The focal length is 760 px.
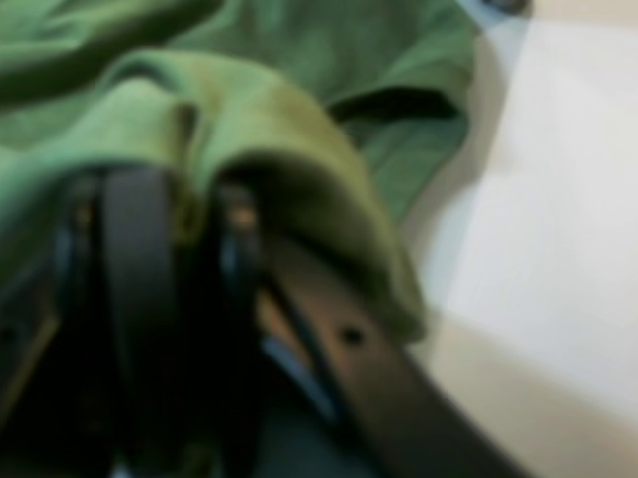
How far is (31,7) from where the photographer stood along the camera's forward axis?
0.944 ft

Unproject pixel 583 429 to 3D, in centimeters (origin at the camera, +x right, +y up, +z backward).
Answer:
(9.5, -7.0, -29.5)

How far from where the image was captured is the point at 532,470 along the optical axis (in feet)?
0.94

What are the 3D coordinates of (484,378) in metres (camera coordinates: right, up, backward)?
(0.059, -0.052, -0.294)

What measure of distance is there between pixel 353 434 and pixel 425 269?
0.779 feet

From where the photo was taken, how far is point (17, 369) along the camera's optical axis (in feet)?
0.25

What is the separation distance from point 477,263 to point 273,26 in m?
0.12

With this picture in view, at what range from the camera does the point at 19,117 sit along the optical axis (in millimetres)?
267

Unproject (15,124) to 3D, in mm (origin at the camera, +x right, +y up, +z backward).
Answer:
(-112, 42, -266)

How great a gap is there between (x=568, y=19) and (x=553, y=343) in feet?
0.50

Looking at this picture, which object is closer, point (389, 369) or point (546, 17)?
point (389, 369)

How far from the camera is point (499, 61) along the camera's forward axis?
13.85 inches

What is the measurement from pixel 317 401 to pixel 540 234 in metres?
0.26

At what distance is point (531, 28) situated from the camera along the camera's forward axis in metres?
0.36

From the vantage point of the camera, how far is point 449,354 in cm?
29.5

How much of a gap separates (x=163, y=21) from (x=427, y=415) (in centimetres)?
24.5

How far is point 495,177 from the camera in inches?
12.94

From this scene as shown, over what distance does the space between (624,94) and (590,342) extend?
4.59 inches

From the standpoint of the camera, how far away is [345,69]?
0.30 meters
